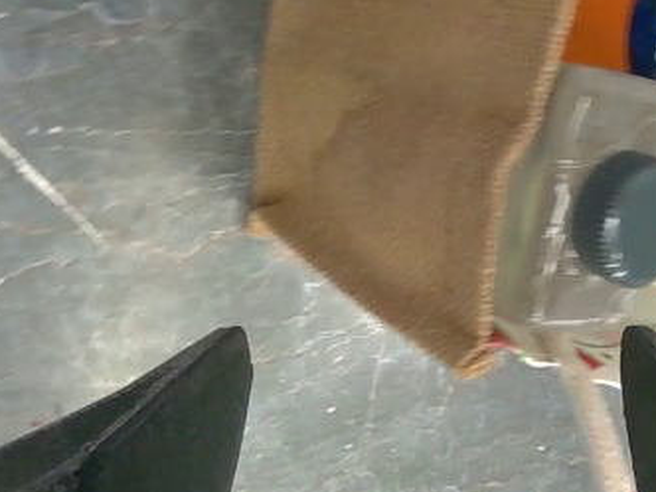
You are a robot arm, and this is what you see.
- Estimate depth: the spot at pixel <524, 473>. (Unit: cm)
- Somewhere near 47.1 centimetres.
- Checking: how far is the spot at pixel <560, 119> from my camera right now? (Unit: cm)
- 19.4 centimetres from the camera.
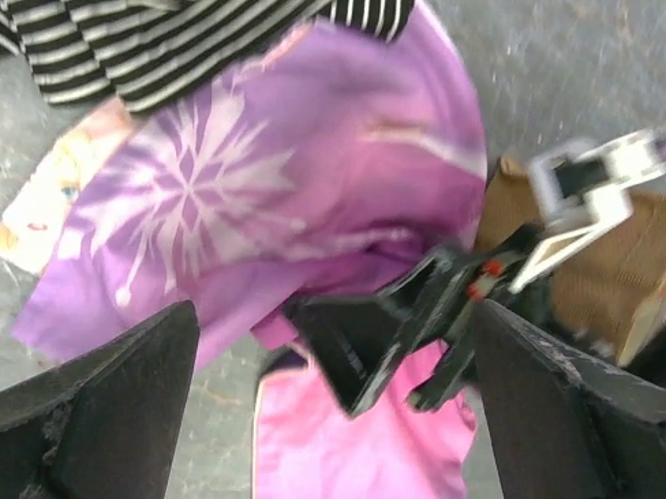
- Estimate depth: the spot at pixel <139, 53>. (Unit: cm)
- Somewhere near 27.1 centimetres.
- Checking: how far is the spot at pixel <638, 218> from my camera right now? (Unit: cm)
- 32.6 centimetres from the camera.
